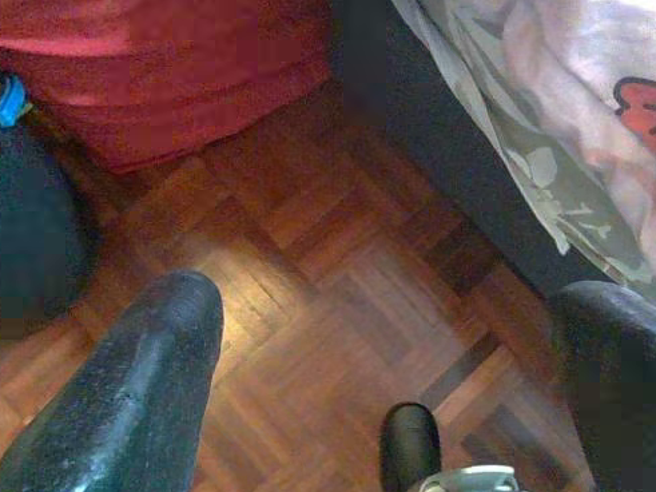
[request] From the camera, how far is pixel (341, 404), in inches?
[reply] 26.0in
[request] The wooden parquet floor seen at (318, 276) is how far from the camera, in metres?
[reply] 0.697m
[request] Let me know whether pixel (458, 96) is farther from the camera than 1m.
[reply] no
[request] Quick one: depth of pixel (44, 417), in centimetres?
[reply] 6.1cm
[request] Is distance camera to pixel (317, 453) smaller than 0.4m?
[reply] no
